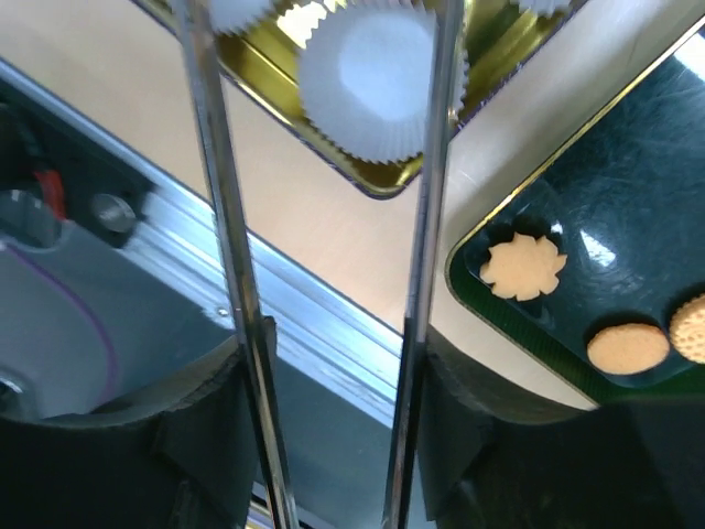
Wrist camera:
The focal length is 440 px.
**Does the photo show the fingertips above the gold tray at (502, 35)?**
No.

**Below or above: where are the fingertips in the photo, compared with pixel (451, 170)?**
Below.

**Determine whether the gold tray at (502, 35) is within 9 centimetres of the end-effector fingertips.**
No.

